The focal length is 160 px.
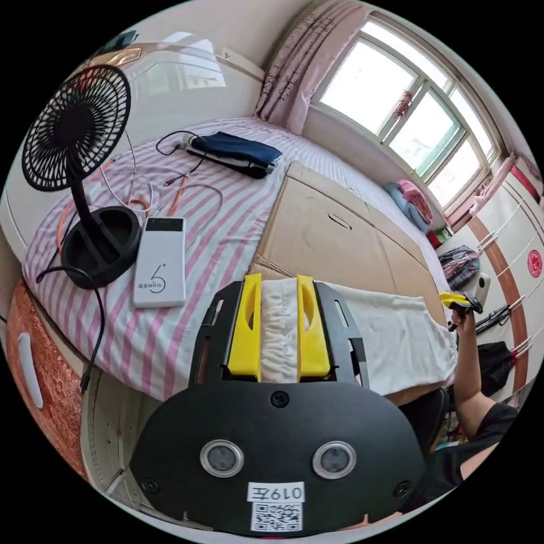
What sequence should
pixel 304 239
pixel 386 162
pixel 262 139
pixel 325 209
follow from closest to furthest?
pixel 304 239 → pixel 325 209 → pixel 262 139 → pixel 386 162

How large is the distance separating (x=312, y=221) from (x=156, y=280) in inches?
19.79

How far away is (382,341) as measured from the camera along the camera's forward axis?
0.369 m

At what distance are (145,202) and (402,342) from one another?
2.940 feet

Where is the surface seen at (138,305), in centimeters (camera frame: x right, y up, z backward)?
(-23.7, -5.0, -21.7)

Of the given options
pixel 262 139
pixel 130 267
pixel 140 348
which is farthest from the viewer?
pixel 262 139

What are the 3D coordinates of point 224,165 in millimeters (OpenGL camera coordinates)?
(-204, 458, -546)

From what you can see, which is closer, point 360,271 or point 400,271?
point 360,271

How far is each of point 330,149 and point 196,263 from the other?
2.352m

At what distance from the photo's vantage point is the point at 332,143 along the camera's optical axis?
159.3cm

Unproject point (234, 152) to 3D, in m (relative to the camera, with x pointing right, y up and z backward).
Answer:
(-0.153, 0.487, -0.500)

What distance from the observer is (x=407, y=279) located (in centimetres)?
65.7

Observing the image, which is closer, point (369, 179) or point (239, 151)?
point (239, 151)

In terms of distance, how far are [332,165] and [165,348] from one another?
5.531ft

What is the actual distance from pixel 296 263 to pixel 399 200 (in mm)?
2220

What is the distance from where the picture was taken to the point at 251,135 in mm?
869

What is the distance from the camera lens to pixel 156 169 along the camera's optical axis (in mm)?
384

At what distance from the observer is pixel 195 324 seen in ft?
0.853

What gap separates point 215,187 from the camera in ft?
1.514

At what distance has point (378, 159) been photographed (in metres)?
1.608

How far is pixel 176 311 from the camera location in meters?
0.258

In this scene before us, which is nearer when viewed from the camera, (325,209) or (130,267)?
(130,267)

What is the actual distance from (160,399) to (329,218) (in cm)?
76.1
